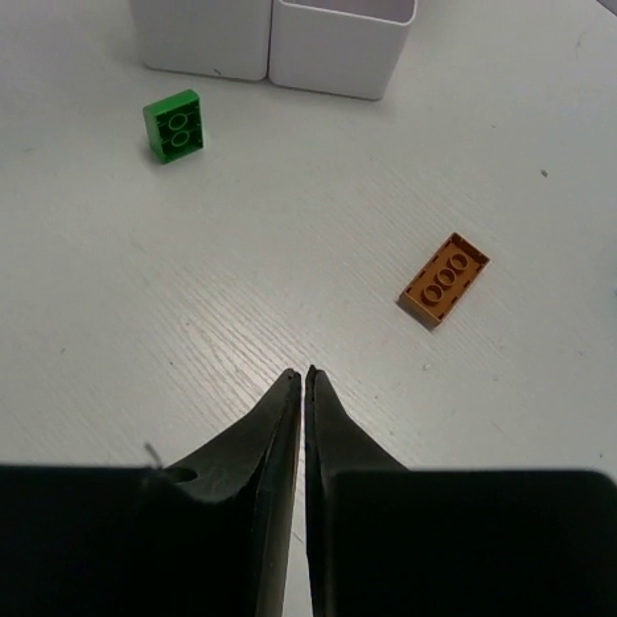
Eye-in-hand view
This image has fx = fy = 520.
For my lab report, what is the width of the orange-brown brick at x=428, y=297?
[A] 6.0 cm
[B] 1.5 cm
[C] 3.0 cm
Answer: [C] 3.0 cm
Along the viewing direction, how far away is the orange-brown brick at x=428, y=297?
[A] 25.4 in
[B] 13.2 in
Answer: [B] 13.2 in
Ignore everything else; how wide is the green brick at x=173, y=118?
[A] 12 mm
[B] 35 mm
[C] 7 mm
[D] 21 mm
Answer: [B] 35 mm
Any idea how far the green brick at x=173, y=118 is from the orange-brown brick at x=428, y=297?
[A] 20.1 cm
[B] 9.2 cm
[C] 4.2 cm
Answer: [A] 20.1 cm
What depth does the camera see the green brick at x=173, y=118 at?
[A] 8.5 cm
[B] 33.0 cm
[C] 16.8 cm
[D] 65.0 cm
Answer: [B] 33.0 cm
